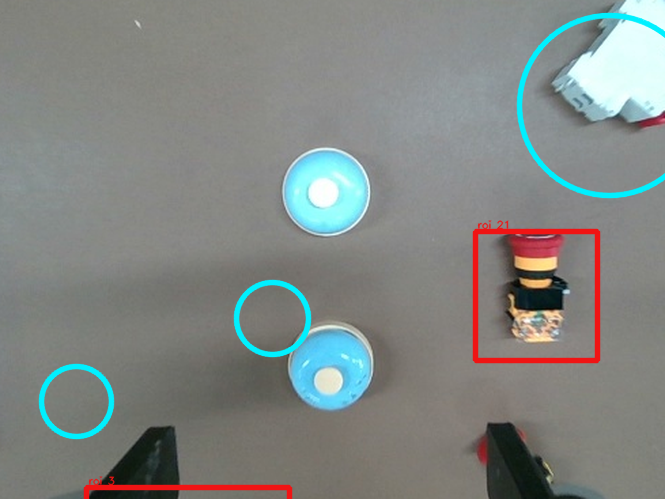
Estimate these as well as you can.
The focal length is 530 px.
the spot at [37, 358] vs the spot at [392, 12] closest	spot at [392, 12]
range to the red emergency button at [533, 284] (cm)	35.9
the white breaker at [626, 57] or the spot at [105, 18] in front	white breaker at [626, 57]
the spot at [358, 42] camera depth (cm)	37.6
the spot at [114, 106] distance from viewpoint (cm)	39.8
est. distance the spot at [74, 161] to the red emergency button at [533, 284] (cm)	35.0
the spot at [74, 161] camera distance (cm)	40.6
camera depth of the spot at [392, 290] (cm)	39.8
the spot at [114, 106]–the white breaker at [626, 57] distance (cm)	35.9
